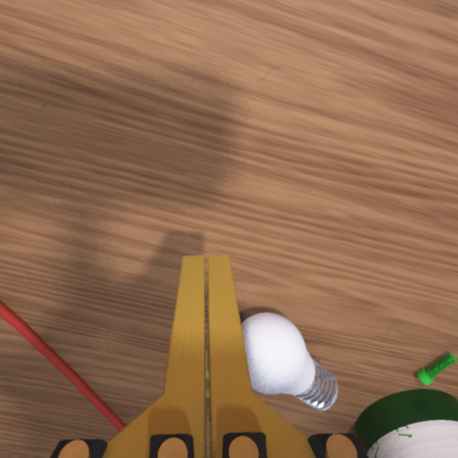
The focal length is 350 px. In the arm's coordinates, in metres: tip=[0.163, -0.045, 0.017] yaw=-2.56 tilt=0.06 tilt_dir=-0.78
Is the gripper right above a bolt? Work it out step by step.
Bolt: pixel (436, 368)
Where the gripper would land: (206, 220)
Gap right in the picture ~ 0.107 m
Gap up in the picture ~ -0.080 m
Picture right, in the arm's axes = (cos(yaw), sin(yaw)) = (cos(-2.56), sin(-2.56)) = (-0.836, -0.549)
Picture up, in the arm's axes = (-sin(yaw), cos(yaw)) = (0.549, -0.836)
Move = gap right * picture right + gap up * picture up = 0.107 * (-0.836, -0.549) + (-0.080) * (0.549, -0.836) = (-0.133, 0.008) m
Target = tip + move = (0.163, -0.045) + (-0.133, 0.008) = (0.030, -0.037) m
Length of the move = sqrt((-0.133)**2 + 0.008**2) = 0.133 m
Lined up (within 0.02 m)? 0.133 >= 0.02, so no
